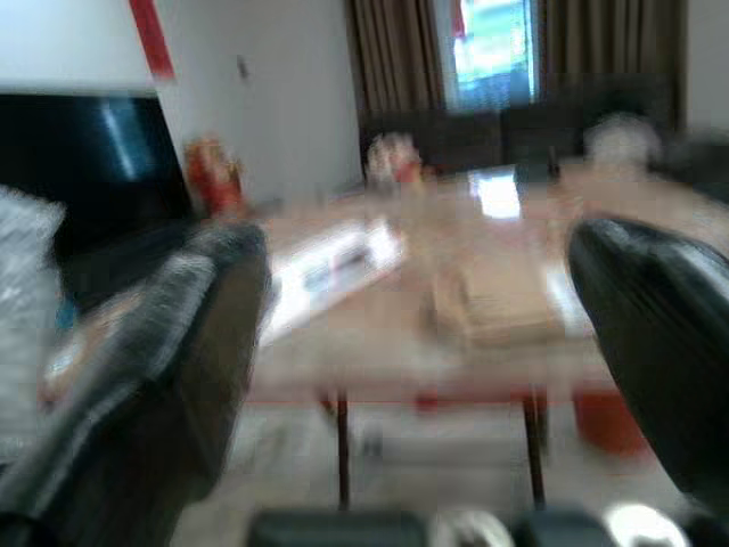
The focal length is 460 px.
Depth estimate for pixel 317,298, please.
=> 55.2 centimetres.
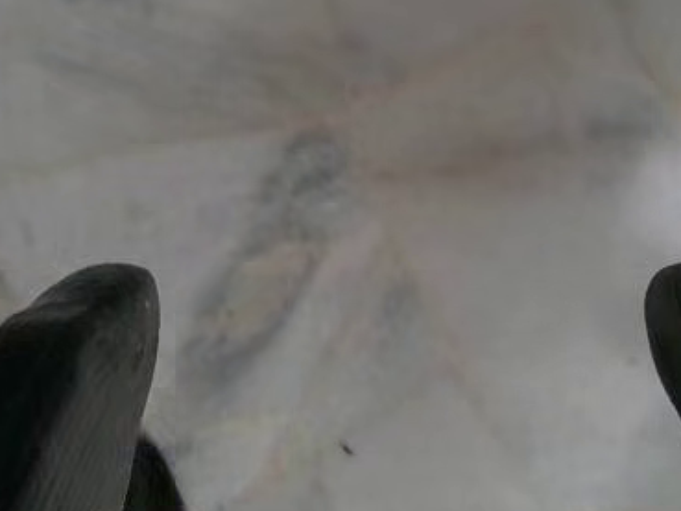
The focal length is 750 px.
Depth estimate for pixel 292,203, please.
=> 71.3 centimetres.
